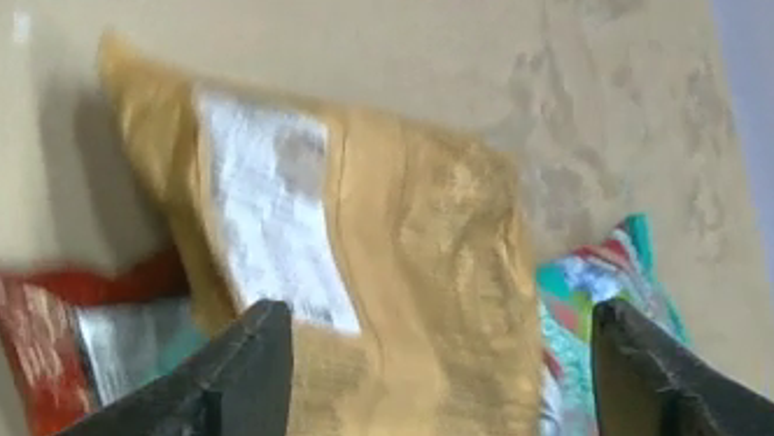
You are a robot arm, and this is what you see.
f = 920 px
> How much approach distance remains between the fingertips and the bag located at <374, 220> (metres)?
I'd say 0.155 metres.
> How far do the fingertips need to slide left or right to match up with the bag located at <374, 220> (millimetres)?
It's 30 millimetres left.
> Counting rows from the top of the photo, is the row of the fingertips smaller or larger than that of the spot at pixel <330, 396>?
The row number is smaller for the fingertips.
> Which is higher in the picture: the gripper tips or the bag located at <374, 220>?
In the picture, the bag located at <374, 220> appears higher than the gripper tips.
